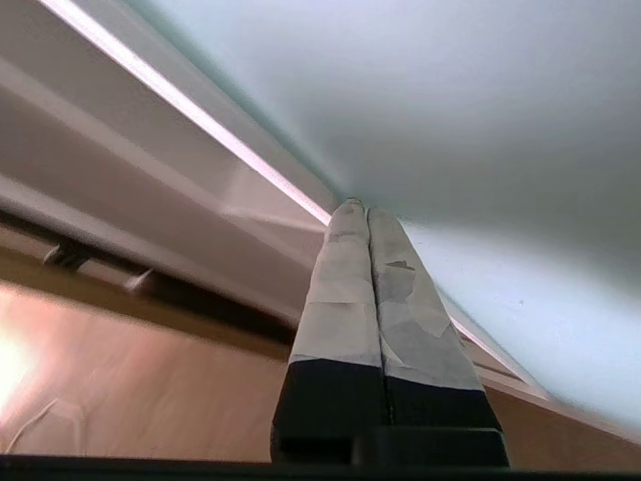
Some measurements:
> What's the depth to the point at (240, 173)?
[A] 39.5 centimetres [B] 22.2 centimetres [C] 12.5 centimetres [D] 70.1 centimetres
D
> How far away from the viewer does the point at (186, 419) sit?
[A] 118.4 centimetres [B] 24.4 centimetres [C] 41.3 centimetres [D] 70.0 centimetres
A
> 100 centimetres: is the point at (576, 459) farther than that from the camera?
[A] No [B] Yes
A
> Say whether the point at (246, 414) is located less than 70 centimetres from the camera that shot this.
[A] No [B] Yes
A
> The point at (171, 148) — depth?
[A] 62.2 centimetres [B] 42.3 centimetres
A
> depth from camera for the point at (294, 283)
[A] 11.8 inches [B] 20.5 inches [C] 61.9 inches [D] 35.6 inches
D
